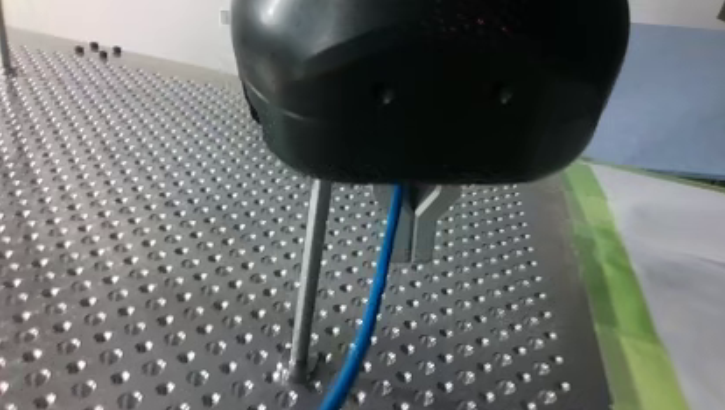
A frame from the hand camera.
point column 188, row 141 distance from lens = 46.4 cm
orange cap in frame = no
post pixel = column 307, row 279
